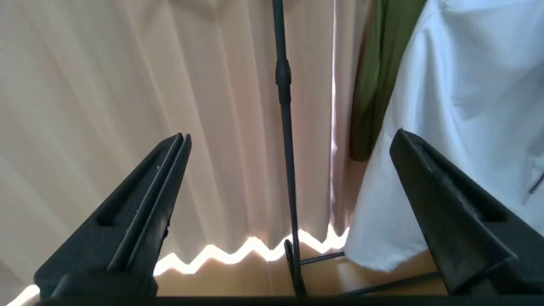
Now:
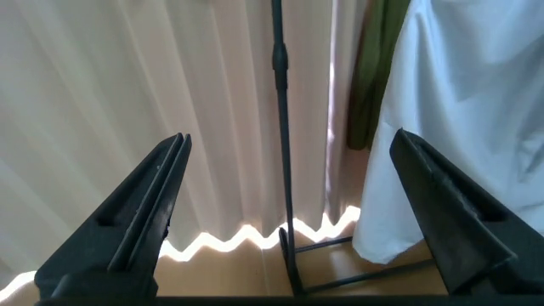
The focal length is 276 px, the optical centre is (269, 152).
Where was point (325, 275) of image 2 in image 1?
[332, 287]
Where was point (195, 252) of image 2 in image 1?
[202, 264]
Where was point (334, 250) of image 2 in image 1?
[340, 262]
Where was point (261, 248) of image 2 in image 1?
[267, 260]
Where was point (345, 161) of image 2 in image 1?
[349, 172]
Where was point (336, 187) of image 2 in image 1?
[340, 197]
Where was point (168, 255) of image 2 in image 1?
[175, 267]
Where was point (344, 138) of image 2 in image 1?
[347, 150]
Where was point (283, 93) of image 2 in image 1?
[286, 106]
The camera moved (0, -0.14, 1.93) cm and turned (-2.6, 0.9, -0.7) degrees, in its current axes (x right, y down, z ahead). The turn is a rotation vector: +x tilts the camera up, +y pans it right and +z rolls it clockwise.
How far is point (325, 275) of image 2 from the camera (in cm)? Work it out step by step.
In image 1: (332, 287)
Lens distortion: small
Corrected for the turn = (332, 287) rotated by (2.6, -0.9, 0.7) degrees = (325, 272)
Disparity in y = 272 - 275 = -3 px, too small to triangulate
Depth by eye ≈ 108.0 cm
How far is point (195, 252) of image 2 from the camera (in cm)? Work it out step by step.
In image 1: (202, 264)
Lens distortion: small
Corrected for the turn = (202, 264) rotated by (2.6, -0.9, 0.7) degrees = (197, 249)
Disparity in y = 249 - 252 = -3 px, too small to triangulate
Depth by eye ≈ 119.8 cm
